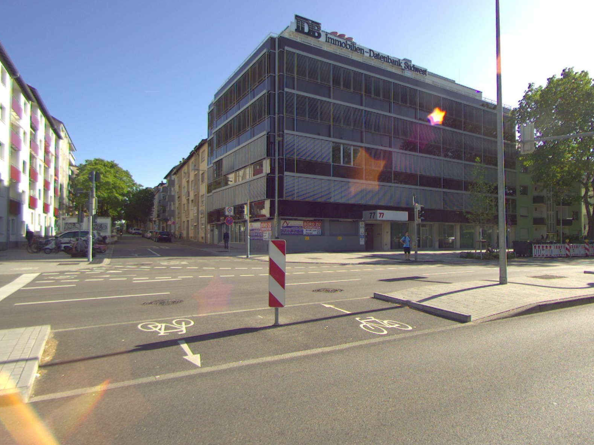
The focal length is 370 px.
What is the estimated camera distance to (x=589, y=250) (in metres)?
32.7

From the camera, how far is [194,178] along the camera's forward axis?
5281 cm

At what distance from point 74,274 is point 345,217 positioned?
77.9ft

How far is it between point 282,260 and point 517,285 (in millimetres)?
6035

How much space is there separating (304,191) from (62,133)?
5202 centimetres

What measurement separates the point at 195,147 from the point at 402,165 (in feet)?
93.0

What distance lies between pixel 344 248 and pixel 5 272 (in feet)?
75.9

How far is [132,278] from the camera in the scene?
1162 cm

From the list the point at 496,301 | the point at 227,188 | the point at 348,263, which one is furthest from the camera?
the point at 227,188

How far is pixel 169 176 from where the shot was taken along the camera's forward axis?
2815 inches

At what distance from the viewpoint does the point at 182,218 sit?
62376mm

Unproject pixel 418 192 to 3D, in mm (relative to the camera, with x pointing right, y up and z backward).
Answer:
(12340, 2906, -37439)

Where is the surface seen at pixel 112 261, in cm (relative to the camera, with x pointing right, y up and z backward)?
(-852, -174, -1744)

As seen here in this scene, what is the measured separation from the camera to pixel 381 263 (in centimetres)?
1809

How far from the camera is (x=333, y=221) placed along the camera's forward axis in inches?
1314

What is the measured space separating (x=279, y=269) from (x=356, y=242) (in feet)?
94.8

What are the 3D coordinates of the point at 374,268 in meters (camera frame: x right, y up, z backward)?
(3.17, -1.78, -15.03)

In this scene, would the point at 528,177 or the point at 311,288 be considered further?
the point at 528,177

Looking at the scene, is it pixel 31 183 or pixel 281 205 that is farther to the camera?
pixel 31 183

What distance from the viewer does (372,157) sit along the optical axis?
37.7 m

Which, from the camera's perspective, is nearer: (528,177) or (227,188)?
(227,188)

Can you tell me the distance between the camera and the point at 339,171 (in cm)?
3273

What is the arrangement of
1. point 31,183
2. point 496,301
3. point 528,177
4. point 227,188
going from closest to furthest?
point 496,301, point 227,188, point 31,183, point 528,177
